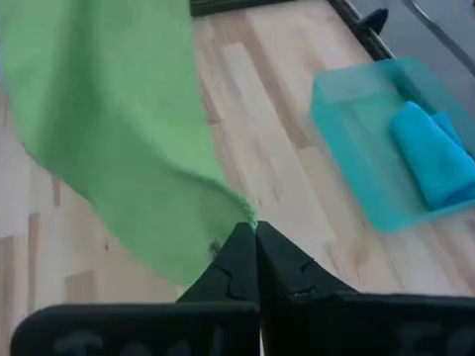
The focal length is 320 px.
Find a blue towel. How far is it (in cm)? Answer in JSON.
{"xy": [444, 168], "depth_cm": 42.8}
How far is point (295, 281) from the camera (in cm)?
6.5
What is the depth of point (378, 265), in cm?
40.7
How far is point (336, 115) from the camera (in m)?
0.460
